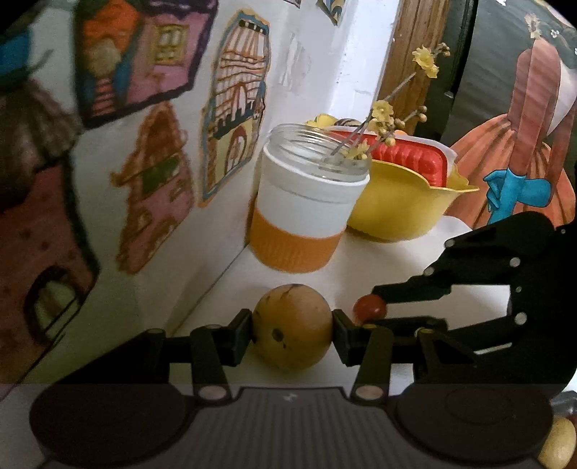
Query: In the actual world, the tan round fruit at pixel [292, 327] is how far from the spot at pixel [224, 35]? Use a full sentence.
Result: The actual distance between the tan round fruit at pixel [292, 327] and the spot at pixel [224, 35] is close to 14.0 centimeters.
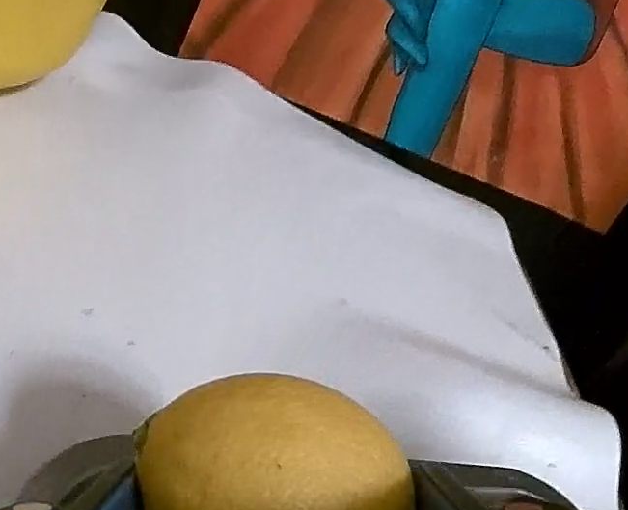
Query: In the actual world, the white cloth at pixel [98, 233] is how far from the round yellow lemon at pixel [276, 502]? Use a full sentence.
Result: The actual distance between the white cloth at pixel [98, 233] and the round yellow lemon at pixel [276, 502] is close to 19.6 centimeters.
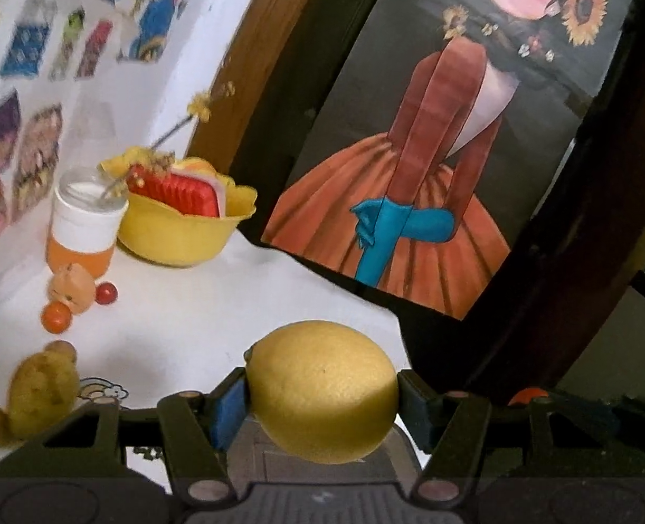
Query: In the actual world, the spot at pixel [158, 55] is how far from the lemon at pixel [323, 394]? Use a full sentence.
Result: The actual distance between the spot at pixel [158, 55] and the lemon at pixel [323, 394] is close to 50.9 centimeters.
